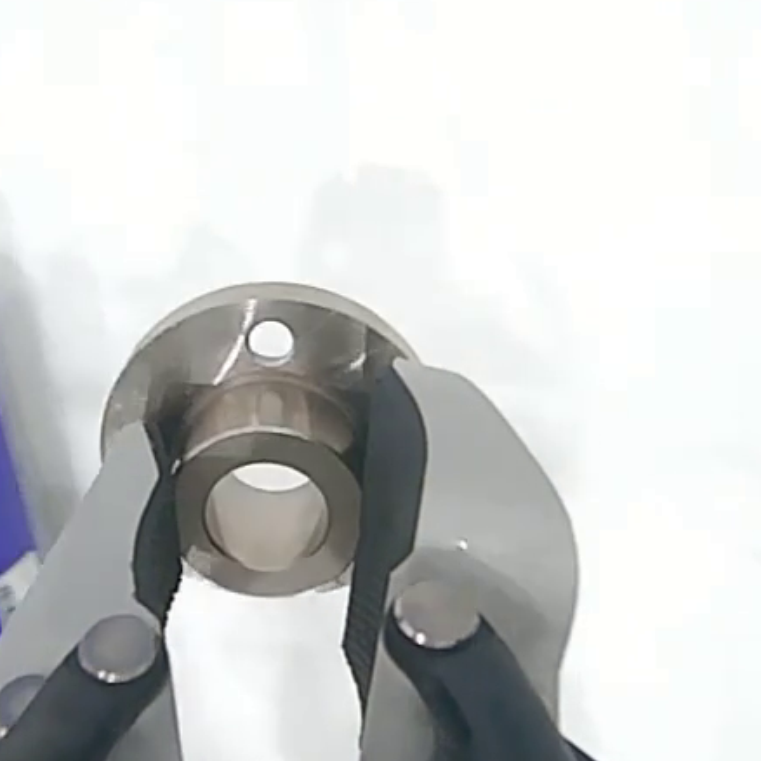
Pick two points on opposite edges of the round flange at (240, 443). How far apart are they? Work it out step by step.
Actual span ≈ 4.6 cm
Opposite edges: (202, 576), (286, 284)
Span in pixels = √((286 - 202)² + (576 - 284)²) = 304 px
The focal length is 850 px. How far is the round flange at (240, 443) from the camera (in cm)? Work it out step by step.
Distance from the camera = focal length · actual span / span in pixels = 850 · 4.6 / 304 = 12.9 cm
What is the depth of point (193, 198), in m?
0.20
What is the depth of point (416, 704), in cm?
7.9
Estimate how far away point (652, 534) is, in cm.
21.4
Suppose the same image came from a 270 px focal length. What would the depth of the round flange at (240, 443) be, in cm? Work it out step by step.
Distance from the camera = focal length · actual span / span in pixels = 270 · 4.6 / 304 = 4.1 cm
